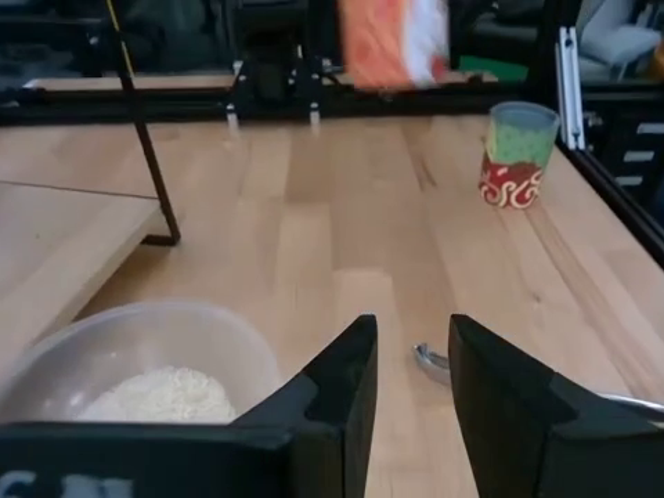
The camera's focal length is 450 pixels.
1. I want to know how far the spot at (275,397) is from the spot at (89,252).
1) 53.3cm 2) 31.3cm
2) 31.3cm
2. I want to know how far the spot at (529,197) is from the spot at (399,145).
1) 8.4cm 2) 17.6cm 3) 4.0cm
2) 17.6cm
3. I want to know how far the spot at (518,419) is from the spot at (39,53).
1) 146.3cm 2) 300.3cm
2) 300.3cm
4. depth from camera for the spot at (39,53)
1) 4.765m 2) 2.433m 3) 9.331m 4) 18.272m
2) 2.433m
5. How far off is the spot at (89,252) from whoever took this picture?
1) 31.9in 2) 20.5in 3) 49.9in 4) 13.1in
4) 13.1in
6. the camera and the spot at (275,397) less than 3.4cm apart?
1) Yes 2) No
2) No
